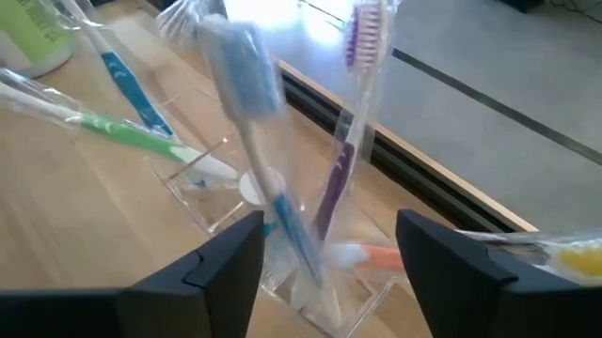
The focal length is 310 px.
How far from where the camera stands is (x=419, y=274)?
0.09m

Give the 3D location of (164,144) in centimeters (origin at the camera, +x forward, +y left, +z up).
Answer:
(18.9, 8.9, 1.5)

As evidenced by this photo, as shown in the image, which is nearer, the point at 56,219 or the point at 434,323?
the point at 434,323

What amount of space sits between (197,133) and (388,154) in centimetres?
18.1

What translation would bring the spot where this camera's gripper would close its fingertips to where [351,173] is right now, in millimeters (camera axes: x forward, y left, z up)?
(47, -12, 16)

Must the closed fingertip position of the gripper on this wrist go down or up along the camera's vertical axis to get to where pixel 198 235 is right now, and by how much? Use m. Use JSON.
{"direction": "down", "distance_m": 0.034}

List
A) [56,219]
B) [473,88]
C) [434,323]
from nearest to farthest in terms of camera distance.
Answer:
1. [434,323]
2. [56,219]
3. [473,88]

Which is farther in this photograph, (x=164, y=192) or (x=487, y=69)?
(x=487, y=69)

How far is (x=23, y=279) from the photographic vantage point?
0.704 feet

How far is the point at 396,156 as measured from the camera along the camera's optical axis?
259 mm

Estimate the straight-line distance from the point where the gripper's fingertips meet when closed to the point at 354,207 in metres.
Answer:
0.14

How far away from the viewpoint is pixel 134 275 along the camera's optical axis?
0.22 metres

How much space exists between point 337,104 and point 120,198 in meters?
0.21

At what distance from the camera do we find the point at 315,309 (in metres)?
0.20

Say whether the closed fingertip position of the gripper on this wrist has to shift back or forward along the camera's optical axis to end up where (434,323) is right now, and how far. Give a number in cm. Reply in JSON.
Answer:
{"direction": "back", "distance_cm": 2.8}

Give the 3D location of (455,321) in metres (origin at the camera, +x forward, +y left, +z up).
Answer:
(0.072, -0.036, -0.037)

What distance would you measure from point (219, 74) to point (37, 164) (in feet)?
0.89

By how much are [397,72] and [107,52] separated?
1754 millimetres

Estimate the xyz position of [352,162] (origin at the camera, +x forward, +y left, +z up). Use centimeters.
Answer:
(15.4, -2.3, 0.3)

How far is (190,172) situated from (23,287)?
0.450 feet

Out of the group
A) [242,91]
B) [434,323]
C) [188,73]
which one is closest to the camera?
[434,323]

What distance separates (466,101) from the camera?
63.12 inches

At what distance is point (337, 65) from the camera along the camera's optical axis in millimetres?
1720

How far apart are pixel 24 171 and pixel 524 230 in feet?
1.37

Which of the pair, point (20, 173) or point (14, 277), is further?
point (20, 173)

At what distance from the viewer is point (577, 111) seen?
61.38 inches

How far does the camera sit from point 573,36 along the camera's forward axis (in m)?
1.92
